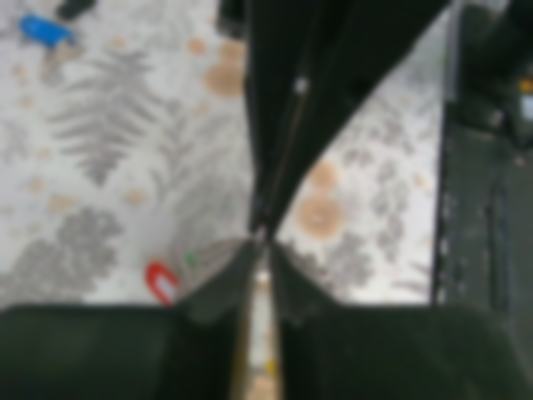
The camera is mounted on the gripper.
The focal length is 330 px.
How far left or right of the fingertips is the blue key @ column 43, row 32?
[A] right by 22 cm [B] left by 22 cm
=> [B] left by 22 cm
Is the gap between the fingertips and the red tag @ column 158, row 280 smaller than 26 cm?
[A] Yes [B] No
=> [A] Yes
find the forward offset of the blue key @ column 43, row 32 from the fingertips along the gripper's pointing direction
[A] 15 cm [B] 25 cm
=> [B] 25 cm
